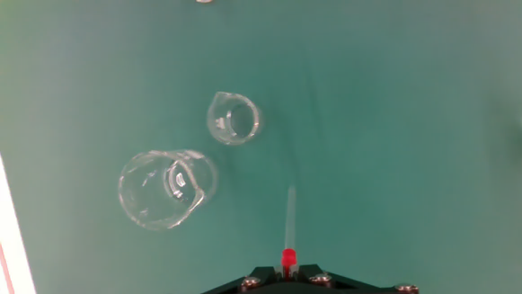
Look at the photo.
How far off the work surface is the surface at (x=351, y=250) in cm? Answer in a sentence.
It's 0.0 centimetres up.
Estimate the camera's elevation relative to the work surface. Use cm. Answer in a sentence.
The camera is at 54.0 centimetres.
